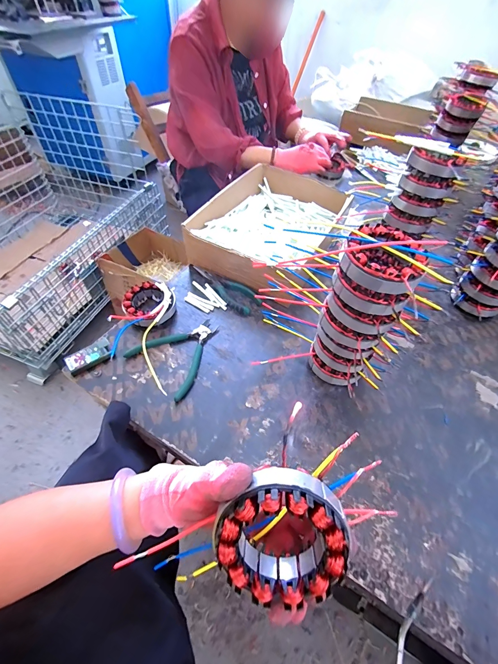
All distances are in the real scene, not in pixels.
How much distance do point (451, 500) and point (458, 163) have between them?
0.487 m

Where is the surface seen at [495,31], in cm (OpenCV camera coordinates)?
(101.9, -124.2, 124.9)

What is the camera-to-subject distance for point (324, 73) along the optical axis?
1.268m

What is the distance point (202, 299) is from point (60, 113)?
111.4 centimetres

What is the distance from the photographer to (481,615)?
0.308 m

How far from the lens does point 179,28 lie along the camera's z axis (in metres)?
0.743

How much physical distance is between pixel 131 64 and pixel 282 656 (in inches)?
92.19

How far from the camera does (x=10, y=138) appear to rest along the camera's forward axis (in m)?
1.225

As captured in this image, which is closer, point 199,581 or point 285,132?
point 199,581

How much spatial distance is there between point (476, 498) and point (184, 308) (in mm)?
502

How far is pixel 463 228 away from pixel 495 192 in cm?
7.6

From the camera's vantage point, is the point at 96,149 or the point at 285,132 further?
the point at 96,149

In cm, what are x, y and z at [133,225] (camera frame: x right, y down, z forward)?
(-44.9, -41.6, 117.9)

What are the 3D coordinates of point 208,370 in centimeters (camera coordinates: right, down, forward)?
(-6.4, 6.0, 47.6)

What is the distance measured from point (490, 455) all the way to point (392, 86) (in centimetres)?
136.0

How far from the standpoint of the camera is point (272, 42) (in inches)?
32.50

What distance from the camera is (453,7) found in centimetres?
126.2

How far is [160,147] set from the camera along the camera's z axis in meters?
1.085

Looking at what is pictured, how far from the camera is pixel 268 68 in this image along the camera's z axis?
2.901 ft

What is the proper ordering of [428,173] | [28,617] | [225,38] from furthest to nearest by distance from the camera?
[225,38] > [428,173] > [28,617]

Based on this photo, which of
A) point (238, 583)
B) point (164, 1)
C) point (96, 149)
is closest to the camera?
point (238, 583)

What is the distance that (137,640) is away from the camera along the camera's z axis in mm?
314

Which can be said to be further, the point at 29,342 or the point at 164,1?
the point at 164,1
